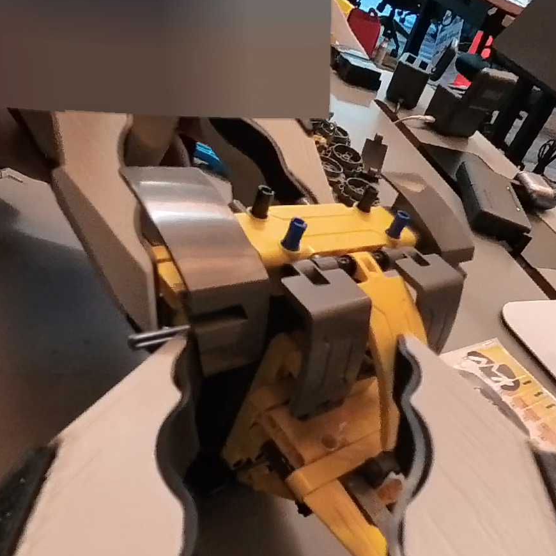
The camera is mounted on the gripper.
* **the surface at (537, 549) or the surface at (526, 360) farther away:** the surface at (526, 360)
* **the surface at (311, 284) depth estimate:** 138 millimeters
* **spatial distance the surface at (529, 326) to the surface at (537, 549):** 375 millimeters
* **range to the surface at (478, 105):** 723 millimeters
